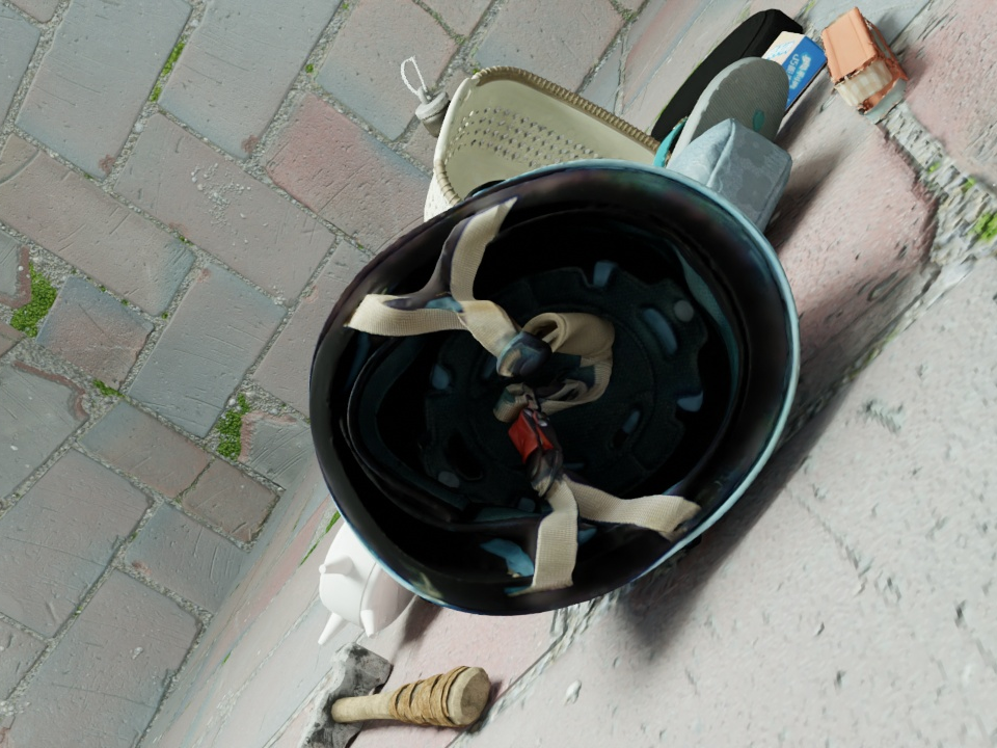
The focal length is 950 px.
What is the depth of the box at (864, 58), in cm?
71.2
